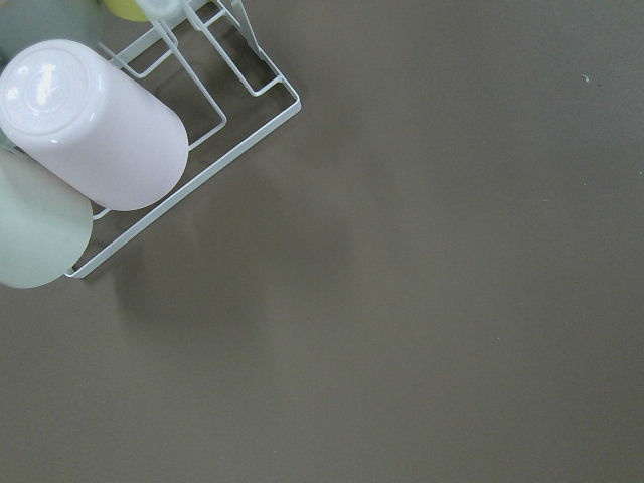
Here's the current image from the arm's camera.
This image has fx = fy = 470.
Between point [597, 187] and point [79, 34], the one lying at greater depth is point [597, 187].
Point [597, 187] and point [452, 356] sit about 0.169 m from each other.
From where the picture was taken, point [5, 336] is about 0.368 m away.
